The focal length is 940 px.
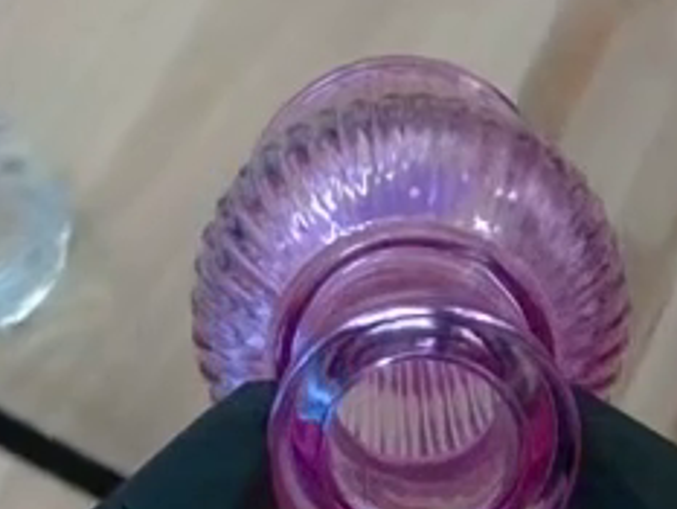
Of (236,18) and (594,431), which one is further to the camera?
(236,18)

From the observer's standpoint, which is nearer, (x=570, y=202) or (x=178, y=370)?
(x=570, y=202)

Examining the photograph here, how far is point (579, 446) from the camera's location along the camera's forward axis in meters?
0.091

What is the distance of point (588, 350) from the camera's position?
0.381 ft

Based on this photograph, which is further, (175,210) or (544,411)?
(175,210)

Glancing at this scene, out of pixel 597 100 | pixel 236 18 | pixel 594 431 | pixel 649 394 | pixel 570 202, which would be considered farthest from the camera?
pixel 597 100

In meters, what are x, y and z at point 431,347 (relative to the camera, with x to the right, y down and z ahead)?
(0.009, 0.009, 0.093)

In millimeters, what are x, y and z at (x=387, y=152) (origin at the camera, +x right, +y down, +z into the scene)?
(6, -12, 115)

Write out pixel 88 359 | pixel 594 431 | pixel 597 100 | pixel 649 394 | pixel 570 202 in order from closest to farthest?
pixel 594 431, pixel 570 202, pixel 88 359, pixel 649 394, pixel 597 100

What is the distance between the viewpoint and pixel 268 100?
0.348 metres

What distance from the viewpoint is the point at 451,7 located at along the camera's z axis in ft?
1.206

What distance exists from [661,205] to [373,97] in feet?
1.405

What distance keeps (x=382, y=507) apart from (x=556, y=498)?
17 millimetres

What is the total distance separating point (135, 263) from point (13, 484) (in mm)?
177

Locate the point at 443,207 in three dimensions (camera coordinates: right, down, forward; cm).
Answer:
(1.2, -0.6, 11.2)

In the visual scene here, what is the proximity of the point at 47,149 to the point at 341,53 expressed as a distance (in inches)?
4.48

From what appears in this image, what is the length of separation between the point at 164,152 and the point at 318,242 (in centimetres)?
23.7

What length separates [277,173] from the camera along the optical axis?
0.118 m

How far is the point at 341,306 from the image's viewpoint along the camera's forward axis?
0.101 metres

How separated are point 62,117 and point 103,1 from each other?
1.93 inches

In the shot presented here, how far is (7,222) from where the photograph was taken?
0.285 m

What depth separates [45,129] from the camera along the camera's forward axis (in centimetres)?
33.7

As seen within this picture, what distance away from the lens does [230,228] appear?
12.0 centimetres
